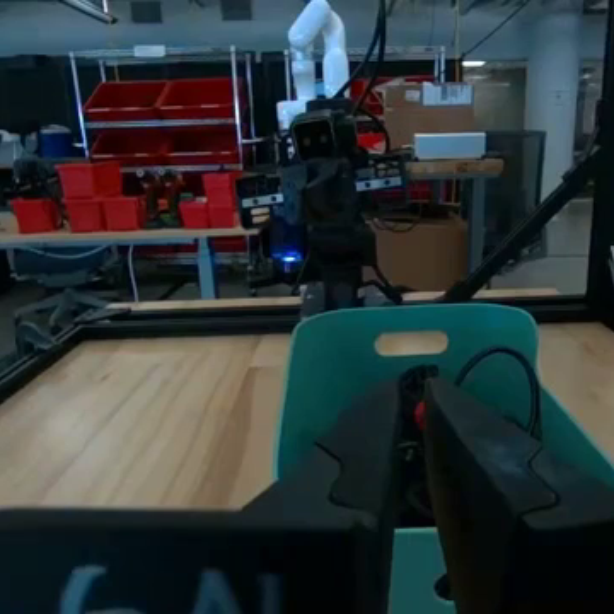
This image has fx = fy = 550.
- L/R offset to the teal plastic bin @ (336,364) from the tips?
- About 0.038 m to the left.
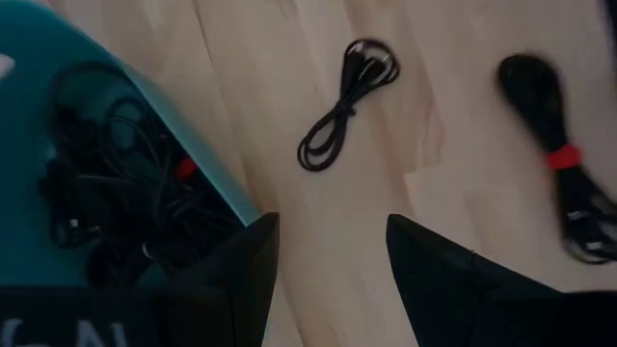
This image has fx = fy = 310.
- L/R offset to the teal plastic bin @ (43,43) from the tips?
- About 0.201 m to the left.
